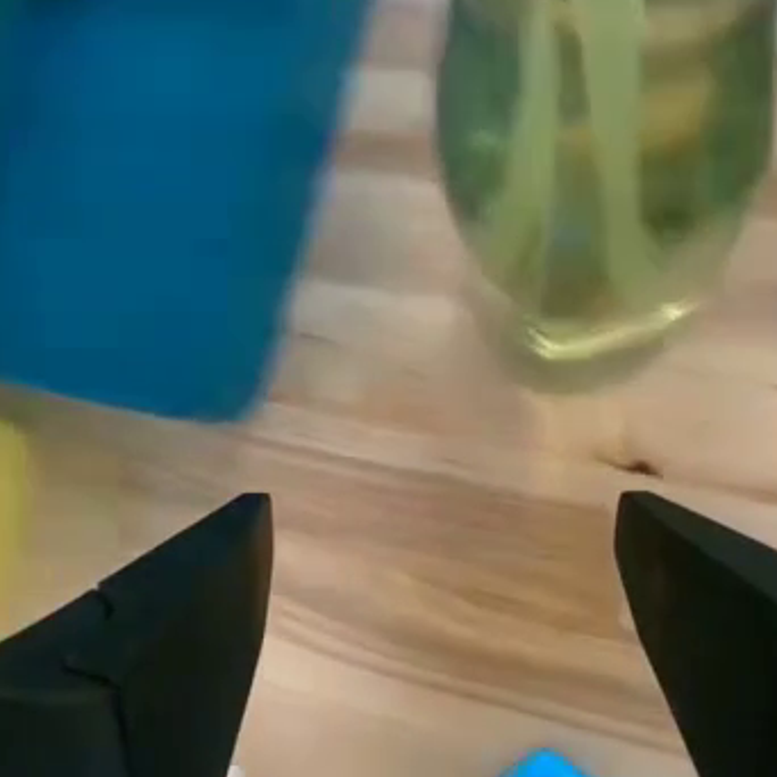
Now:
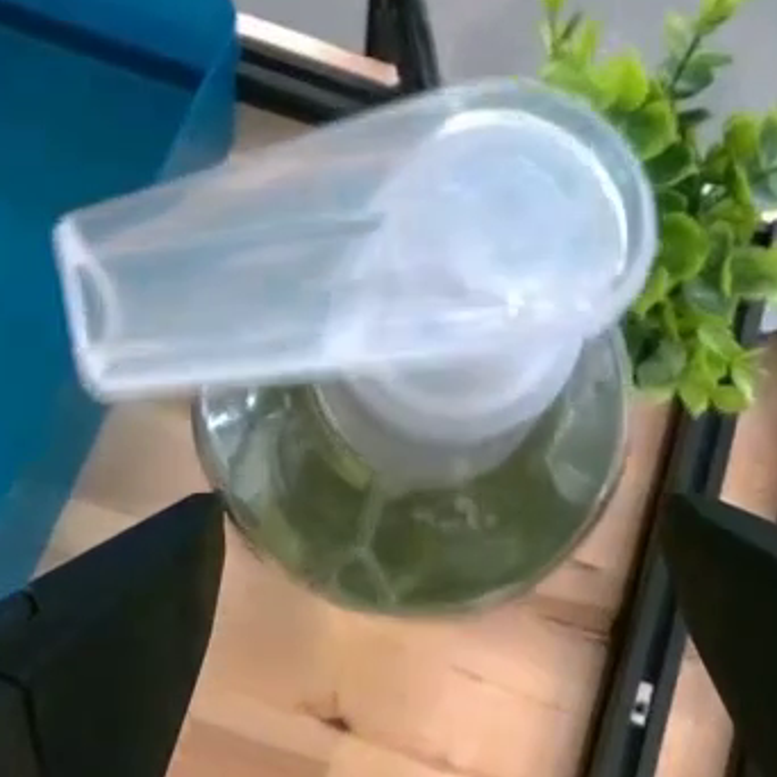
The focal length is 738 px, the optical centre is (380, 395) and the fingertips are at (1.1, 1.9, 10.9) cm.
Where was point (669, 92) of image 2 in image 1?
out of view
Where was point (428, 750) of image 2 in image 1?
[760, 486]
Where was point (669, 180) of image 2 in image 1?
out of view
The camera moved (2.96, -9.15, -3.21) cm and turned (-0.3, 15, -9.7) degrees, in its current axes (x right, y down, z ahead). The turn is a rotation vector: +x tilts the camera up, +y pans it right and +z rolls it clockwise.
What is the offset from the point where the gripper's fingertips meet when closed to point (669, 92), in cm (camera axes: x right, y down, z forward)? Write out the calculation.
Same point in image 1: out of view, so can't triangulate
Depth ~ 18.4 cm
Right of the camera = (x - centre x) * depth / focal length = (669 - 380) * 18.4 / 738 = 7.2 cm
Down from the camera = (y - centre y) * depth / focal length = (92 - 395) * 18.4 / 738 = -7.6 cm
Offset = (right, down, depth) - fingertips = (7.2, -7.6, 18.4) - (1.1, 1.9, 10.9) = (6.1, -9.5, 7.5) cm
Is that point where the fingertips would close? no
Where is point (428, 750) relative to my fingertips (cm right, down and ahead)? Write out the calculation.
Same point in image 1: (760, 486)
Lens distortion: small
With the camera's turn undone = (760, 486) rotated by (0.3, -15, 9.7) degrees = (523, 516)
Disparity in y = 516 - 750 = -234 px
Pixels from centre = 516 - 395 = 121 px
Depth = (focal length * move down - pixels from centre * move ahead) / disparity = (738 * (-9.15) - 121 * (-3.21)) / (-234) = (-6752.7 - (-388.41)) / (-234) = -6364.29 / (-234) = 27.2 cm
Right of the camera = (x - centre x) * depth / focal length = (428 - 380) * 27.2 / 738 = 1.8 cm
Down from the camera = (y - centre y) * depth / focal length = (750 - 395) * 27.2 / 738 = 13.1 cm
Offset = (right, down, depth) - fingertips = (1.8, 13.1, 27.2) - (1.1, 1.9, 10.9) = (0.7, 11.2, 16.3) cm
Is that point where the fingertips would close? no
